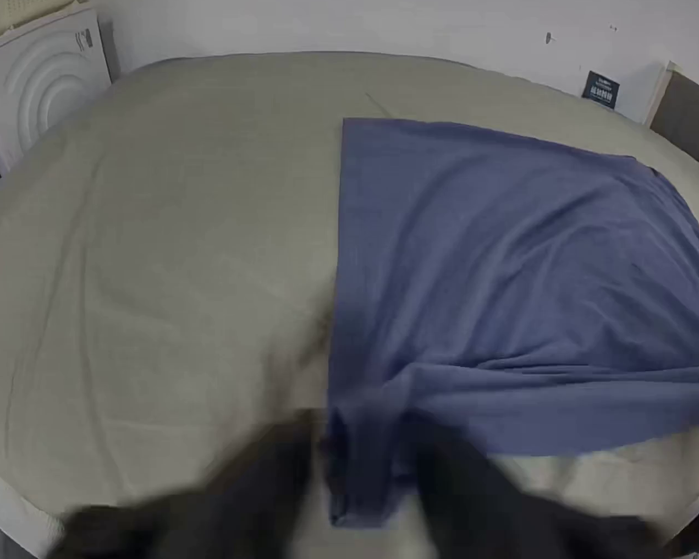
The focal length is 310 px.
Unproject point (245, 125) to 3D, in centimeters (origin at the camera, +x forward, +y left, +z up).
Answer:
(38.3, 14.5, 21.2)

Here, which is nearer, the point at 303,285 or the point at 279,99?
the point at 303,285

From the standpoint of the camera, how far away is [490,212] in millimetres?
259

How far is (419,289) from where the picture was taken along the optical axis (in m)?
0.205

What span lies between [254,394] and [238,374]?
1.6 cm

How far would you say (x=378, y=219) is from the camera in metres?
0.257

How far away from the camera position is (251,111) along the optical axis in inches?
16.38

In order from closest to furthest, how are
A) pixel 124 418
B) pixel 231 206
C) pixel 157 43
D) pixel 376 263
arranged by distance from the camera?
pixel 124 418
pixel 376 263
pixel 231 206
pixel 157 43

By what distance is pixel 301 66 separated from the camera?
0.645 meters

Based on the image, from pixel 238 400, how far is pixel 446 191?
0.813ft

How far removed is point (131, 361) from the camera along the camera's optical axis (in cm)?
17.4

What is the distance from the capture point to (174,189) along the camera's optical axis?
0.945 ft

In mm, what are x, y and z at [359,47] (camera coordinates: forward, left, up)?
(851, -26, 771)

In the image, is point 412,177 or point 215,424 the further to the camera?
point 412,177

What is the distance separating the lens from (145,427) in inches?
5.87

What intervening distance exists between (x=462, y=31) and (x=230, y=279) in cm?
109.6

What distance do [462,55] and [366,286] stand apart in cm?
105.9

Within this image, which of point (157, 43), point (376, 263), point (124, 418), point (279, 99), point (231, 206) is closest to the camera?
point (124, 418)

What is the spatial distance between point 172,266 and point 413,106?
1.408 ft

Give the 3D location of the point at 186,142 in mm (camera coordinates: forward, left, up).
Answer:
(356, 219, 182)

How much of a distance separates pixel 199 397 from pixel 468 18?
119.1cm

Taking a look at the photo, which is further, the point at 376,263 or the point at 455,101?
the point at 455,101

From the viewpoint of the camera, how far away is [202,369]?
0.177 meters
